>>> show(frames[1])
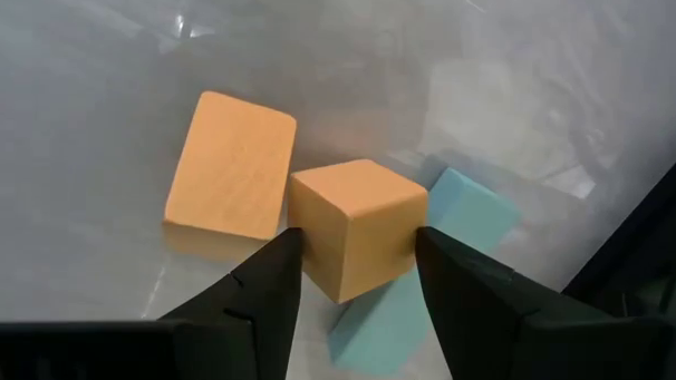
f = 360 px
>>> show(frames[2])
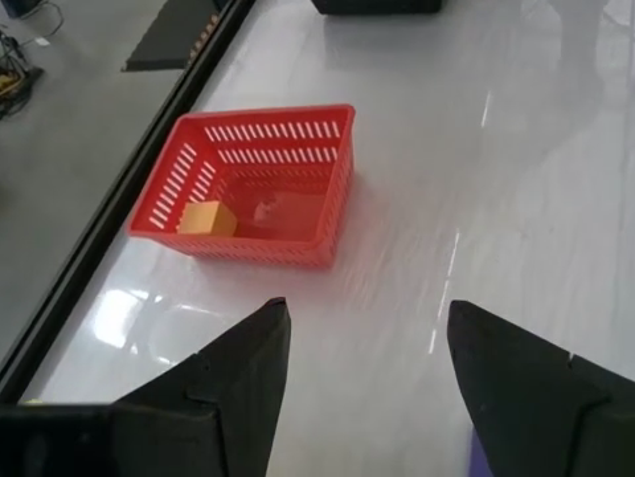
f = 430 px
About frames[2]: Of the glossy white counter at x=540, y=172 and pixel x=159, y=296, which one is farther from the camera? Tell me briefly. Pixel x=159, y=296 is the more distant one.
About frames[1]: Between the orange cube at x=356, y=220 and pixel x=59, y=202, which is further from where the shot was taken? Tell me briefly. Pixel x=59, y=202, by depth.
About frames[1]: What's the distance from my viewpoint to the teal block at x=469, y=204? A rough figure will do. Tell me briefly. 5 inches, roughly.
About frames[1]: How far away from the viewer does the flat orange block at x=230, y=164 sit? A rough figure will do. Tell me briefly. 4 inches or so.
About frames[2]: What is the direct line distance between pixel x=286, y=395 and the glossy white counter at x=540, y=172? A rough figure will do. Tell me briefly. It comes to 9 inches.
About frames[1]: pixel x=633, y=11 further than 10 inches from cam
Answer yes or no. No
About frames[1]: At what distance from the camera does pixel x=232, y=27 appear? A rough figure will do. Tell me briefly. I'd say 4 inches.
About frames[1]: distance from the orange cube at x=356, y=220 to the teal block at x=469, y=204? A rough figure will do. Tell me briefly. Somewhere around 2 inches.
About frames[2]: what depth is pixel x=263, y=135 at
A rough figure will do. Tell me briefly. Somewhere near 13 inches.
